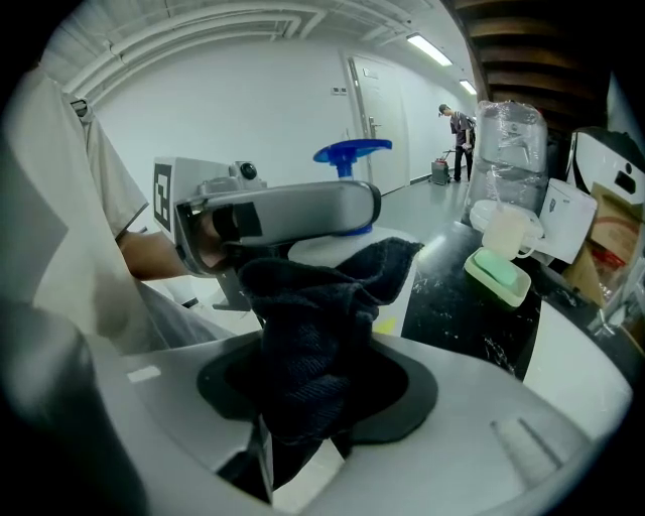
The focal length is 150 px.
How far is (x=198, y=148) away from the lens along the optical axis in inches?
40.81

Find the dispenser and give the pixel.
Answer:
[328, 246]

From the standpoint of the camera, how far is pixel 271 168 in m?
1.457

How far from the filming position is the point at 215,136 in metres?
1.059

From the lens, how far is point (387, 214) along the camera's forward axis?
5.987 ft

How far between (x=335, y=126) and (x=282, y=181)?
0.929m

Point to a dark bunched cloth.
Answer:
[312,324]

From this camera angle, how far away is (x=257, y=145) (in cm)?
128.2

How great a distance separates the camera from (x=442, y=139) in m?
2.201

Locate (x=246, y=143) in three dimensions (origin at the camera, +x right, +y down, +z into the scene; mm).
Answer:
(-722, -1102, 1226)

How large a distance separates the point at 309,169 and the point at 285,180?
314 mm

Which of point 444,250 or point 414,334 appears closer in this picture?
point 414,334

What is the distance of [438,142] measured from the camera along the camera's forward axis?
2207mm

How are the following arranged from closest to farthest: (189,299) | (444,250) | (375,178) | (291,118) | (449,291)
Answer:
(449,291) < (444,250) < (291,118) < (189,299) < (375,178)

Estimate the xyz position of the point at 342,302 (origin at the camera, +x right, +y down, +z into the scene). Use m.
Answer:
(0.014, 0.030, 0.094)

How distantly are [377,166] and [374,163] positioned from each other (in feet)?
0.254

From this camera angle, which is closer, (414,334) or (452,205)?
(414,334)

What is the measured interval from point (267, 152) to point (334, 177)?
0.847 meters

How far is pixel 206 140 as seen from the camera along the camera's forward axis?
1.037m
